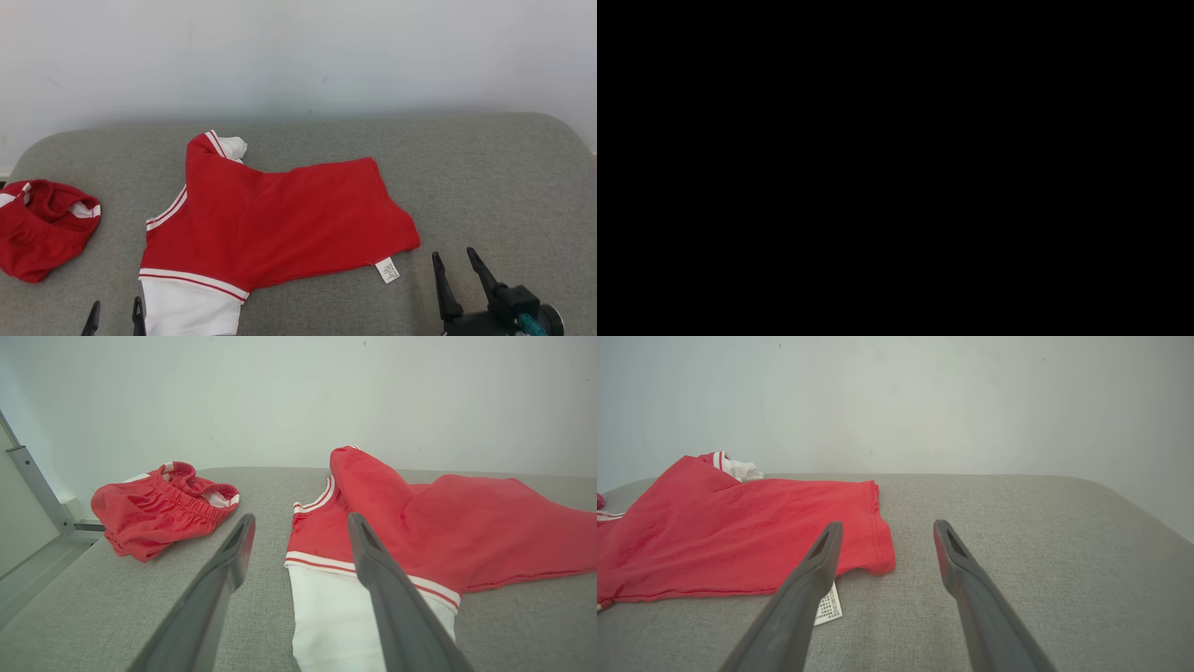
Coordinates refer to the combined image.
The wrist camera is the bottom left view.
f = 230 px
point (102, 396)/point (271, 479) farther from lens	point (102, 396)
camera depth of point (369, 365)	53.1 cm
point (271, 479) / point (382, 592) distance	38.3 cm
greater camera distance (point (382, 592), point (538, 468))	point (538, 468)
point (477, 546) camera range	24.8 cm
